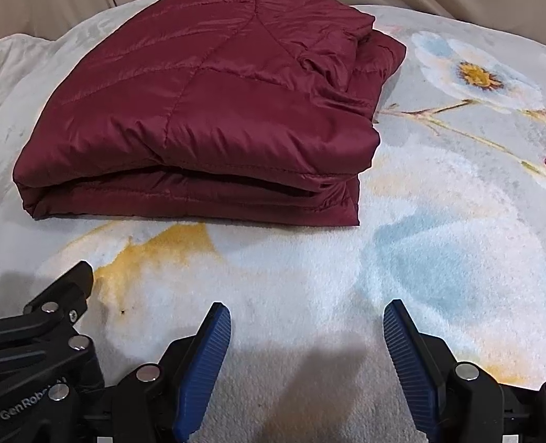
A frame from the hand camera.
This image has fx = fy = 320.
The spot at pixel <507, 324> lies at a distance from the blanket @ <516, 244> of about 5.9 centimetres.
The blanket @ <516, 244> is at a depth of 15.5 centimetres.
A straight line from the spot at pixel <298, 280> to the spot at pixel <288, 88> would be 9.6 centimetres long.
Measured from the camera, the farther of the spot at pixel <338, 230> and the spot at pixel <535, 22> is the spot at pixel <535, 22>.
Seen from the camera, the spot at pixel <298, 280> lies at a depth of 14.9 centimetres.
